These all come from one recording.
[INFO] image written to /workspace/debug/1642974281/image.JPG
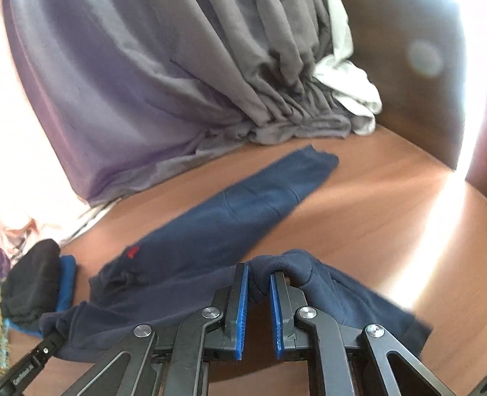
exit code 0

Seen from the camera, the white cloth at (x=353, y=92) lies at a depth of 0.390m.
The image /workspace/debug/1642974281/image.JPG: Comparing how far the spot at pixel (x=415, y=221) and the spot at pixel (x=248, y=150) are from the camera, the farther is the spot at pixel (x=248, y=150).
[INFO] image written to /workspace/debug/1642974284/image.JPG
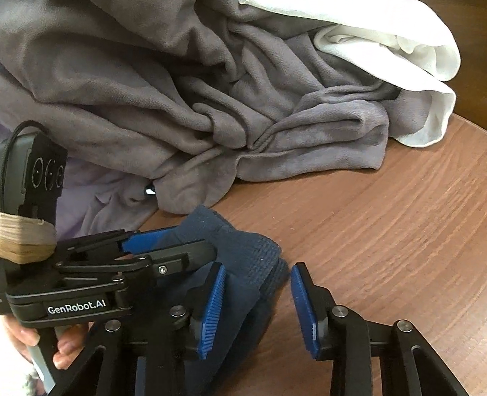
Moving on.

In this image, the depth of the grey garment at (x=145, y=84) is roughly 0.129m.
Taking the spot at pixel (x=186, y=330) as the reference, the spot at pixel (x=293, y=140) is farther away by 0.093m.
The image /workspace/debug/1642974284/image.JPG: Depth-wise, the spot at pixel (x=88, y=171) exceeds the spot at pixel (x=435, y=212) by 0.107m.
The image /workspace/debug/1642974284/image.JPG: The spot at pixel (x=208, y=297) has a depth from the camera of 0.085m.
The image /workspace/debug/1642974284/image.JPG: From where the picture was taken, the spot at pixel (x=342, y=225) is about 0.128m away.
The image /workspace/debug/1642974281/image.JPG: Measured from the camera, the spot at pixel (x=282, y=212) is 0.320m away.
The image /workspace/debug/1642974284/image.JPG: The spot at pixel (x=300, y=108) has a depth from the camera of 0.150m.
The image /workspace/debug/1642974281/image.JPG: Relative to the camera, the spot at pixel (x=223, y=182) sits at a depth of 0.441m.
